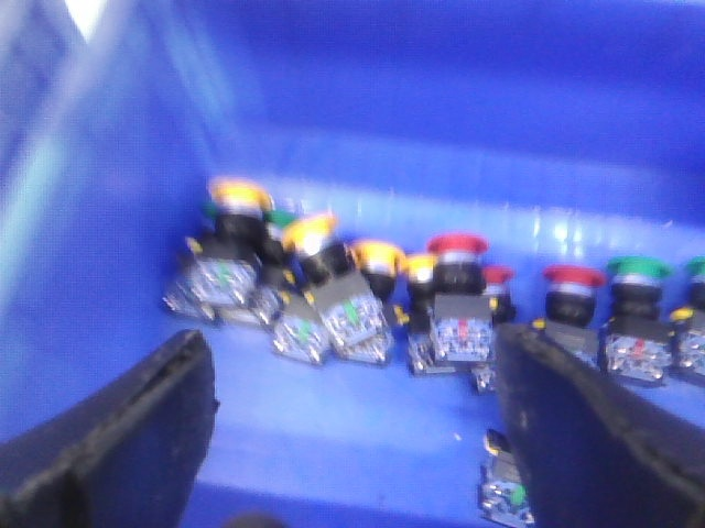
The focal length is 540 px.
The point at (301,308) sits 335 millimetres from the camera.
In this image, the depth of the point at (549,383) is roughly 95 millimetres.
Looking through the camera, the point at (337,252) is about 318 millimetres away.
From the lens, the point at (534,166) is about 402 millimetres away.
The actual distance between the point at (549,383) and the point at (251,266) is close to 242 millimetres.
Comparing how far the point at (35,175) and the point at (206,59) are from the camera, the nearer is the point at (35,175).
